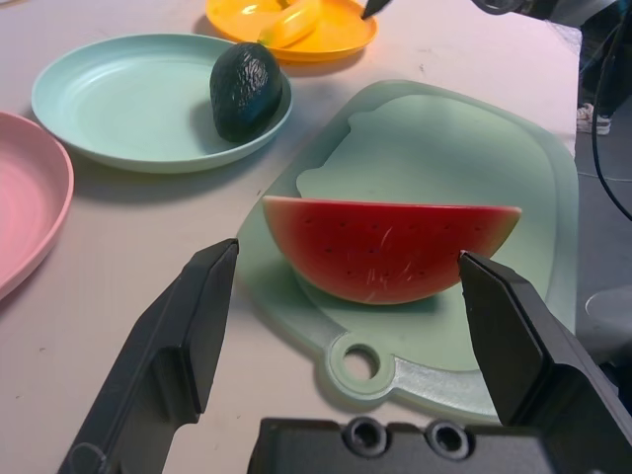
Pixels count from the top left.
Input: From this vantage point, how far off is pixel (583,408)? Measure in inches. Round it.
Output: 3 inches
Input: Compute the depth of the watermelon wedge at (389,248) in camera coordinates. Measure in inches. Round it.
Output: 8 inches
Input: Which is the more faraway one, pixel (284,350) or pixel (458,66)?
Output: Pixel (458,66)
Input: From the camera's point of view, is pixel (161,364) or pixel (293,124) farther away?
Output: Pixel (293,124)
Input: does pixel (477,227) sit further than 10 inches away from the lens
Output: No
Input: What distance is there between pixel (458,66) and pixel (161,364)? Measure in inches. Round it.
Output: 20 inches
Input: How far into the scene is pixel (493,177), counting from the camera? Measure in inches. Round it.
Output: 13 inches
